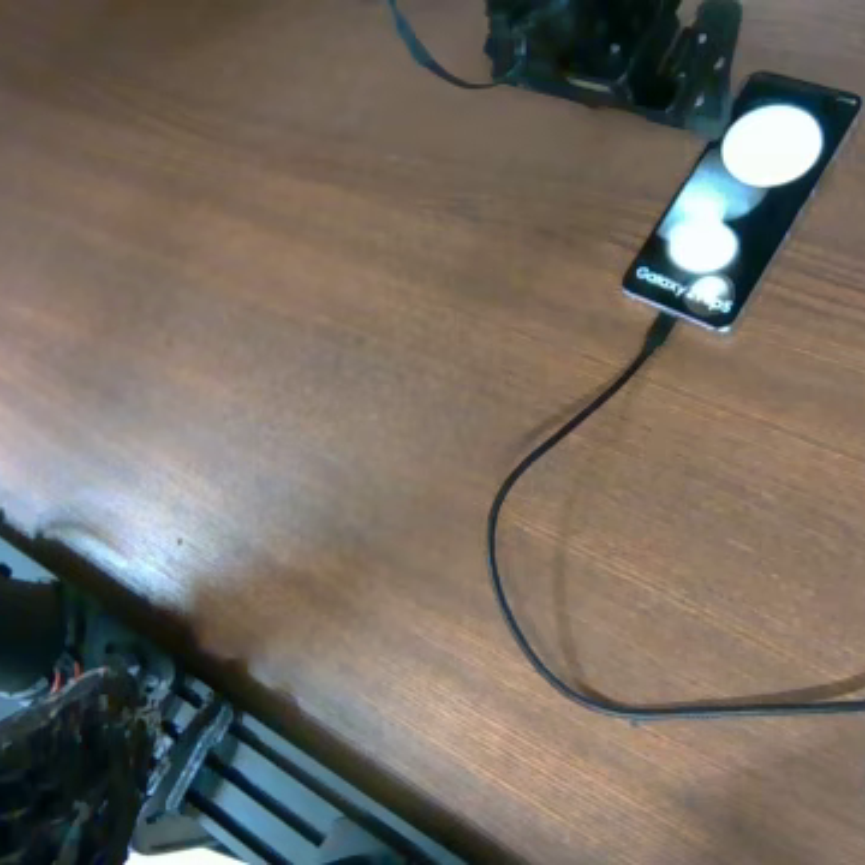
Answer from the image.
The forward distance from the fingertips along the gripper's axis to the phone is 378 mm.
